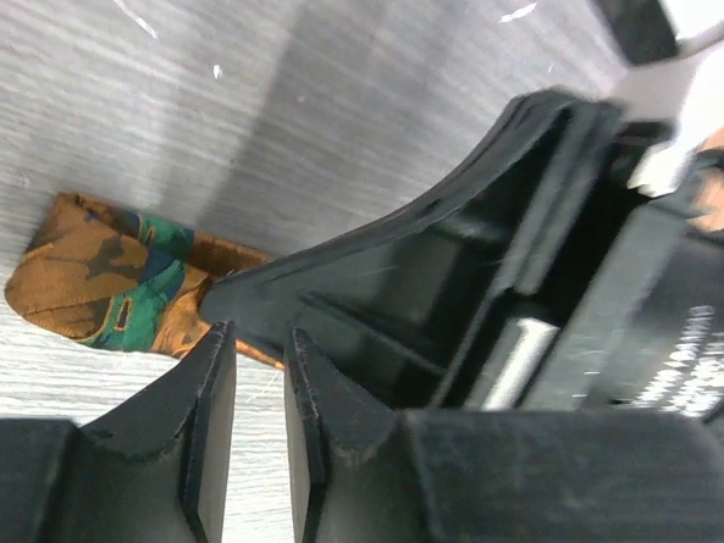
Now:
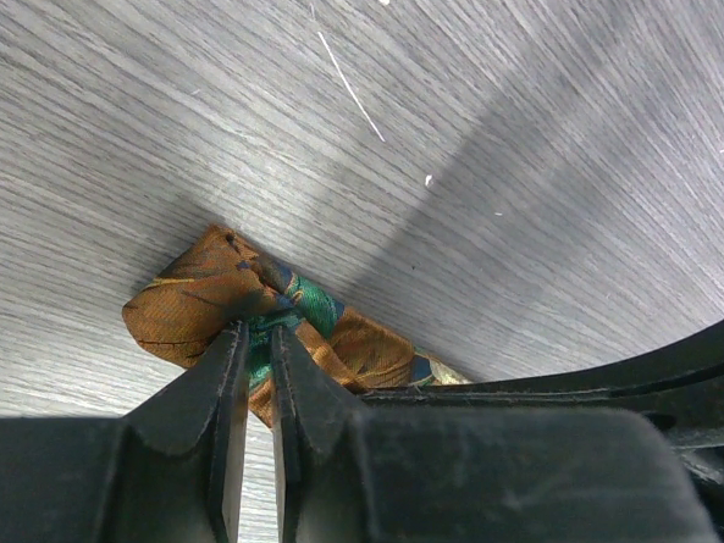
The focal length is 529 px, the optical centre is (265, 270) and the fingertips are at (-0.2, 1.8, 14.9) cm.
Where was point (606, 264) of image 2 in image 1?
[430, 140]
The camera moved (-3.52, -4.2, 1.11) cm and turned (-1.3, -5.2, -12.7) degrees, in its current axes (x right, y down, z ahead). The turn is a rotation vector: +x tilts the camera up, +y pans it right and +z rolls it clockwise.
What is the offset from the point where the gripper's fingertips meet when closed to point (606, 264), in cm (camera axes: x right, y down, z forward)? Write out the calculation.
Same point in image 1: (430, 140)
Lens distortion: small
Corrected for the turn = (430, 140) rotated by (1.3, 5.2, 12.7) degrees = (512, 169)
Disparity in y = 169 - 264 = -95 px
Pixels from centre = 169 - 270 = -101 px
Depth = (focal length × move down - pixels from centre × move ahead) / disparity = (529 × (-4.2) - (-101) × 1.11) / (-95) = (-2221.8 - (-112.11)) / (-95) = -2109.69 / (-95) = 22.2 cm
Right of the camera ≈ 14.5 cm
Down from the camera ≈ -0.3 cm
From the fingertips = (right, down, depth) - fingertips = (14.5, -0.3, 22.2) - (-0.2, 1.8, 14.9) = (14.7, -2.1, 7.3) cm
Between the fingers? no
